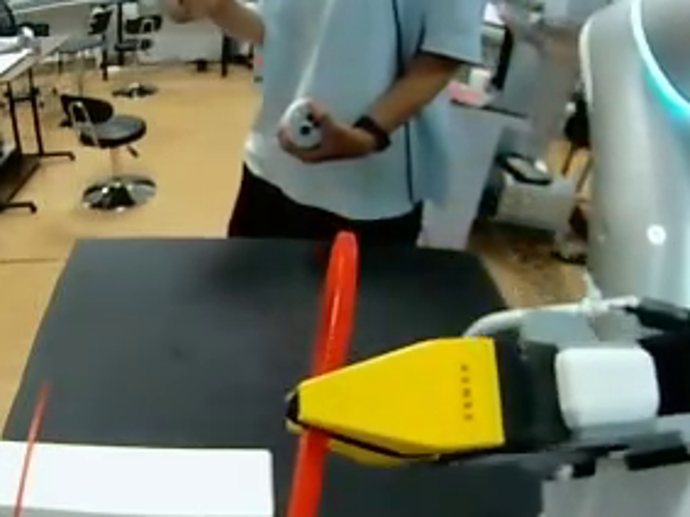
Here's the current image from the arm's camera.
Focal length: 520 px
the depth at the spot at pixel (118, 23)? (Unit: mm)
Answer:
Around 3431mm
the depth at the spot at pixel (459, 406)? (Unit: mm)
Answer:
Around 116mm
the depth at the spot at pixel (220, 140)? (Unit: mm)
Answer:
Around 3110mm
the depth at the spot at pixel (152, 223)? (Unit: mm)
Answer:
Around 2255mm
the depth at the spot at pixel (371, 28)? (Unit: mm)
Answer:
Around 709mm
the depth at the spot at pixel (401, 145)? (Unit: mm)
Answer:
Around 828mm
